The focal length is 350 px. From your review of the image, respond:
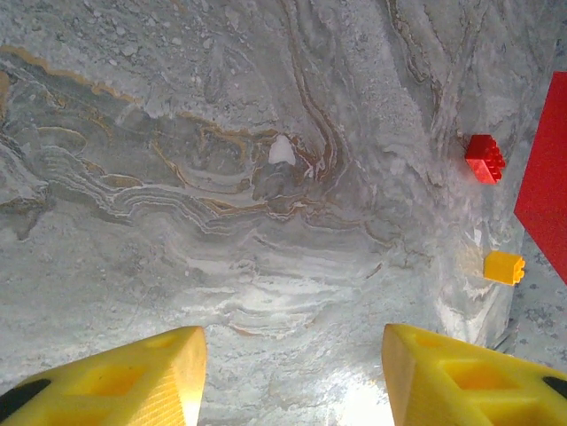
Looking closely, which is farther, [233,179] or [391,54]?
[391,54]

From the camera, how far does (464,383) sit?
7.1cm

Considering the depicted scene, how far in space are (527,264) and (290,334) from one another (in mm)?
647

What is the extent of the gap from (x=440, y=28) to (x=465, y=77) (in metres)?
0.073

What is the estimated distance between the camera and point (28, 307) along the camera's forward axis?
13.7 centimetres

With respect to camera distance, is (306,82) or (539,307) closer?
(306,82)

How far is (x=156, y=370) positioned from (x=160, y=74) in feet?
0.438

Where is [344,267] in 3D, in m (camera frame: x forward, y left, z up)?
(0.273, -0.044, -0.042)

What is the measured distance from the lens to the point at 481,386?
0.233 feet

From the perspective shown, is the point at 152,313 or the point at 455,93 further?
the point at 455,93

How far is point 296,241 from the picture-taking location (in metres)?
0.233

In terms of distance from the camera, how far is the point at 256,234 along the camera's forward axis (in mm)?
209

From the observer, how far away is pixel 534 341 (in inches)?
26.96

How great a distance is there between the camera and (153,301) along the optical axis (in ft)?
0.565

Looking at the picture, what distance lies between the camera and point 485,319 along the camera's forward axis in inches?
21.33

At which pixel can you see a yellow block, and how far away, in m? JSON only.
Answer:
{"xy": [503, 265], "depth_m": 0.478}

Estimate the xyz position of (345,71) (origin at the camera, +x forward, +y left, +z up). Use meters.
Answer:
(0.239, -0.040, 0.098)

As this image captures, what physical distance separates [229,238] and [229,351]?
0.070 m
